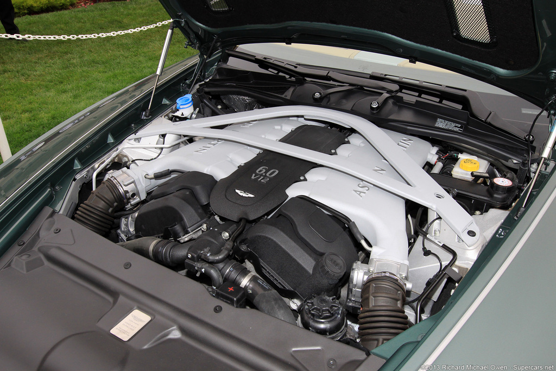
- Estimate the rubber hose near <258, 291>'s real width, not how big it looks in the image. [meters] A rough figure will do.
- 0.06 m
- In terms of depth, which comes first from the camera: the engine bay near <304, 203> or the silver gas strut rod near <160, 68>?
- The engine bay
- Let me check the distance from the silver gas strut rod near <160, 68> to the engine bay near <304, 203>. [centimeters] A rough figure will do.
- 85 cm
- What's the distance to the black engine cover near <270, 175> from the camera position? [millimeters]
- 1562 mm
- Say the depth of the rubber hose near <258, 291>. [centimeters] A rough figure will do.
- 133 cm
